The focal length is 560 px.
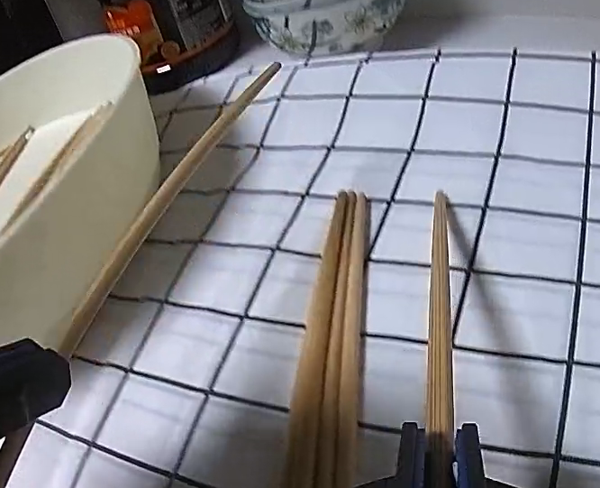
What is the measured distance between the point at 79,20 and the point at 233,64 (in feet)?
0.62

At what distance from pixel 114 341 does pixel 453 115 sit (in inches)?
8.49

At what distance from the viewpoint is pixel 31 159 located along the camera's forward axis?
395 mm

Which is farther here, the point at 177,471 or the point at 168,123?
the point at 168,123

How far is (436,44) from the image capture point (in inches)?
15.04

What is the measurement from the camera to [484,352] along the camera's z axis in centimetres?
20.1

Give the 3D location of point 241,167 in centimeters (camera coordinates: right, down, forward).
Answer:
(-3.6, -4.6, 33.0)

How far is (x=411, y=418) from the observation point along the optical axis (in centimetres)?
19.2

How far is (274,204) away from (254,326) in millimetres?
77

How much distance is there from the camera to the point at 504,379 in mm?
191

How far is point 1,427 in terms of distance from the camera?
128 millimetres

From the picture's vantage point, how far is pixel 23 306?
0.760 feet

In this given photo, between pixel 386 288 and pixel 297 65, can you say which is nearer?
pixel 386 288

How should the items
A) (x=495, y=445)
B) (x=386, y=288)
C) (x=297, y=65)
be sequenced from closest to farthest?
(x=495, y=445)
(x=386, y=288)
(x=297, y=65)

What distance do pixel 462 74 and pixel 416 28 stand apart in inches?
4.79

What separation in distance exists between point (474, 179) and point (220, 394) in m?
0.16

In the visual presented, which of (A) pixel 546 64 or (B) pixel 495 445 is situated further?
(A) pixel 546 64

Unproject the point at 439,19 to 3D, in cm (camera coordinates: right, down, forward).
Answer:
(10.2, -18.3, 41.1)

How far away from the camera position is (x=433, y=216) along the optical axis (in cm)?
25.8

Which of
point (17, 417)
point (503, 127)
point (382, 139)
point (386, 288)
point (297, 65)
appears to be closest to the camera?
point (17, 417)

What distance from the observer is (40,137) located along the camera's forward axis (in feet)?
1.37

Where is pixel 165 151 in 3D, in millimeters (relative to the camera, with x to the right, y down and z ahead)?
(-94, -63, 370)

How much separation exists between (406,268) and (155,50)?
292 millimetres
